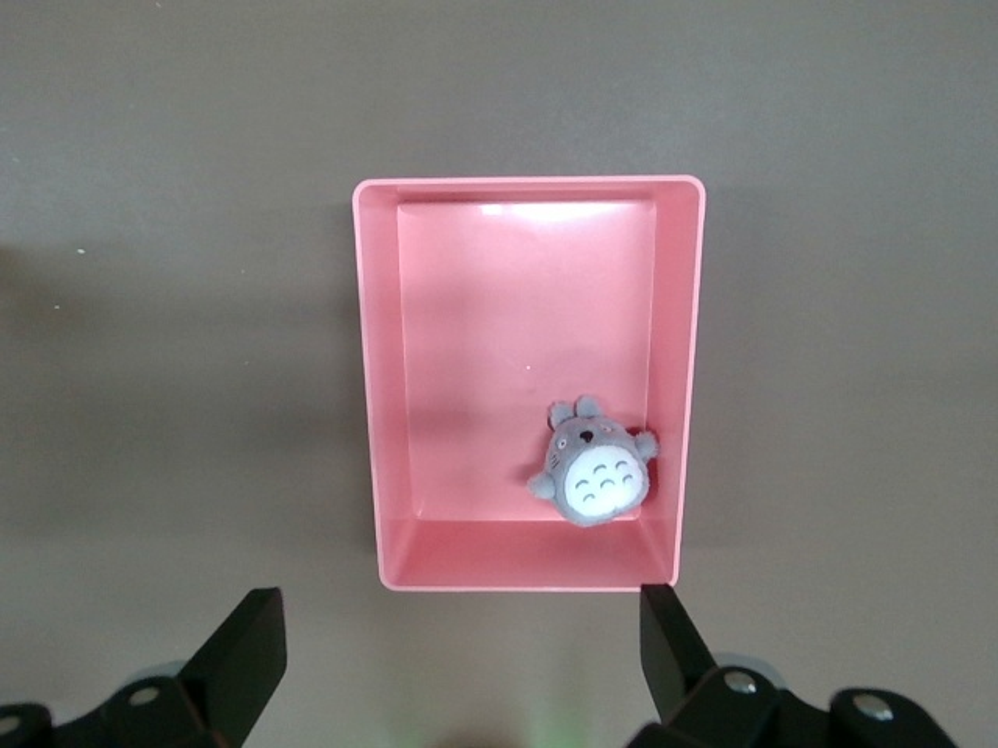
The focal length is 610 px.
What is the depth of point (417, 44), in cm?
47.5
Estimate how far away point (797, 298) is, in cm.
51.8
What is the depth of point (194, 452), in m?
0.568
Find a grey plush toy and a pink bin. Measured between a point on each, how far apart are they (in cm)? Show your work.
Grey plush toy: pixel (594, 476), depth ≈ 49.3 cm
Pink bin: pixel (518, 295), depth ≈ 52.4 cm
Gap across the image ≈ 16.4 cm
Depth gap = 52.4 - 49.3 = 3.1 cm
Straight-line distance = sqrt(gap across the image^2 + depth gap^2) = sqrt(16.4^2 + 3.1^2) = 16.7 cm
